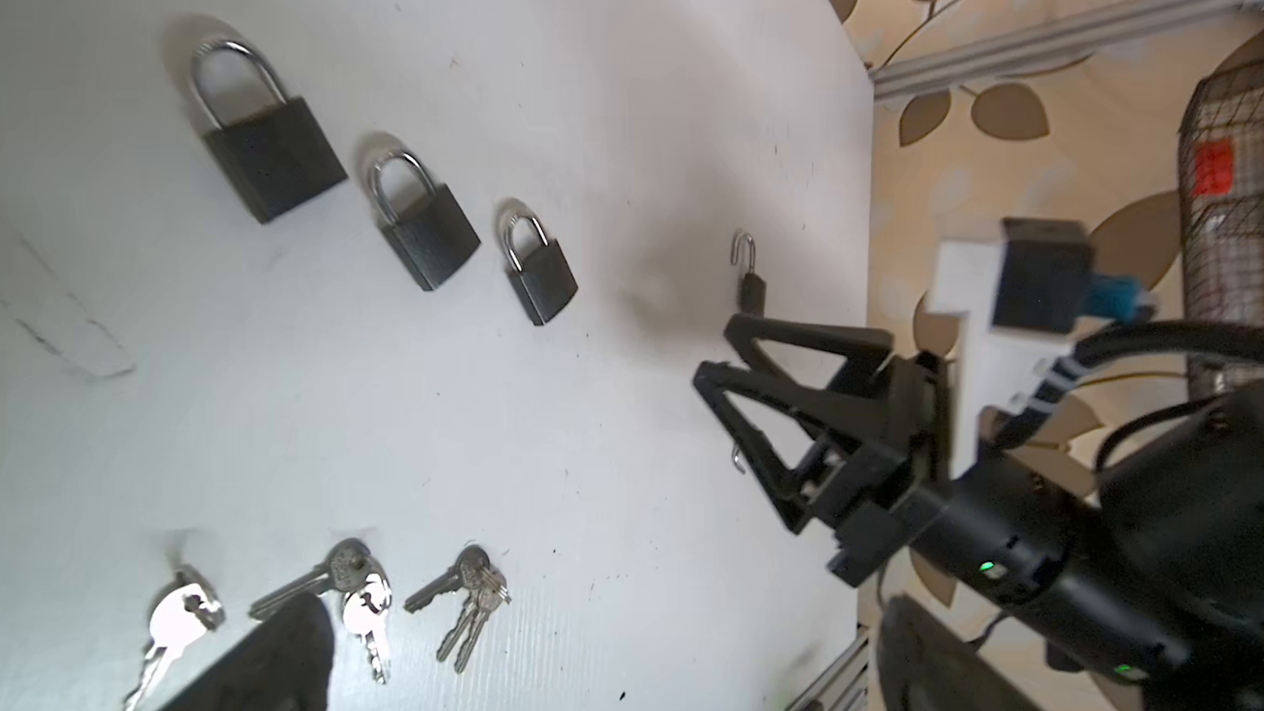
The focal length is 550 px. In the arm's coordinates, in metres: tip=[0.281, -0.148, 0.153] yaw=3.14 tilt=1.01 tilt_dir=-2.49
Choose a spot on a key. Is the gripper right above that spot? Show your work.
Key: at (186, 615)
Spot straight below the gripper: (265, 506)
Gap right in the picture: about -0.020 m
Gap up in the picture: about -0.026 m
Picture right, in the arm's axes = (cos(yaw), sin(yaw)) = (cos(3.14), sin(3.14)) = (-1.000, 0.002)
Picture up, in the arm's axes = (-sin(yaw), cos(yaw)) = (-0.002, -1.000)
Move = gap right * picture right + gap up * picture up = -0.020 * (-1.000, 0.002) + (-0.026) * (-0.002, -1.000) = (0.020, 0.026) m
New position = tip + move = (0.281, -0.148) + (0.020, 0.026) = (0.301, -0.122) m
Length of the move = sqrt(0.020^2 + 0.026^2) = 0.033 m
Lined up (within 0.02 m)? 0.033 >= 0.02, so no
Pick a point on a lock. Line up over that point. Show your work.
Lock: at (539, 275)
Spot straight below the gripper: (265, 506)
Gap right in the picture: about 0.110 m
Gap up in the picture: about 0.083 m
Picture right, in the arm's axes = (cos(yaw), sin(yaw)) = (cos(3.14), sin(3.14)) = (-1.000, 0.002)
Picture up, in the arm's axes = (-sin(yaw), cos(yaw)) = (-0.002, -1.000)
Move = gap right * picture right + gap up * picture up = 0.110 * (-1.000, 0.002) + 0.083 * (-0.002, -1.000) = (-0.110, -0.083) m
New position = tip + move = (0.281, -0.148) + (-0.110, -0.083) = (0.171, -0.231) m
Length of the move = sqrt((-0.110)^2 + (-0.083)^2) = 0.138 m
Lined up before the move (within 0.02 m)? 0.138 >= 0.02, so no
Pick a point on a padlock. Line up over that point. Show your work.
Padlock: at (273, 153)
Spot straight below the gripper: (265, 506)
Gap right in the picture: about -0.008 m
Gap up in the picture: about 0.106 m
Picture right, in the arm's axes = (cos(yaw), sin(yaw)) = (cos(3.14), sin(3.14)) = (-1.000, 0.002)
Picture up, in the arm's axes = (-sin(yaw), cos(yaw)) = (-0.002, -1.000)
Move = gap right * picture right + gap up * picture up = -0.008 * (-1.000, 0.002) + 0.106 * (-0.002, -1.000) = (0.008, -0.106) m
New position = tip + move = (0.281, -0.148) + (0.008, -0.106) = (0.289, -0.254) m
Length of the move = sqrt(0.008^2 + (-0.106)^2) = 0.106 m
Lined up before the move (within 0.02 m)? 0.106 >= 0.02, so no
